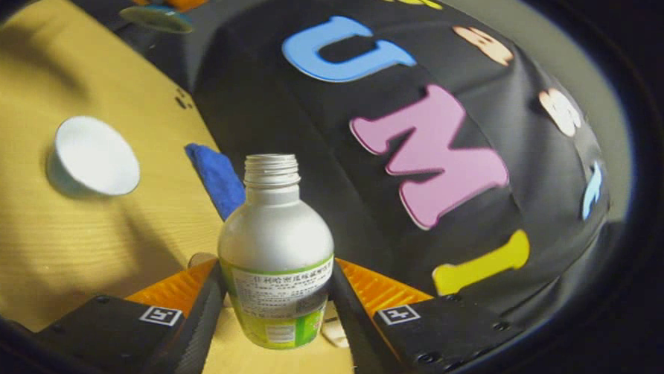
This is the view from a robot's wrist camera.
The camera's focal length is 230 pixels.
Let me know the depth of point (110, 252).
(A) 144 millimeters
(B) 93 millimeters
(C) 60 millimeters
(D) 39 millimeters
(B) 93 millimeters
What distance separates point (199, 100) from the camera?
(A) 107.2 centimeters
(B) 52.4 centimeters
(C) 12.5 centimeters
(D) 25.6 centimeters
(B) 52.4 centimeters
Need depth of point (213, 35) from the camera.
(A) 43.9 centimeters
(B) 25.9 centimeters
(A) 43.9 centimeters
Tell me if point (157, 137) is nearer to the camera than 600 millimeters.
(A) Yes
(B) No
(A) Yes
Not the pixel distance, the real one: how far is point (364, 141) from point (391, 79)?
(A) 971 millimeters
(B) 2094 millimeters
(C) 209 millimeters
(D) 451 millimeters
(C) 209 millimeters
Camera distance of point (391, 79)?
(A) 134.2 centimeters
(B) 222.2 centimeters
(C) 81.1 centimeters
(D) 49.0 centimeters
(D) 49.0 centimeters
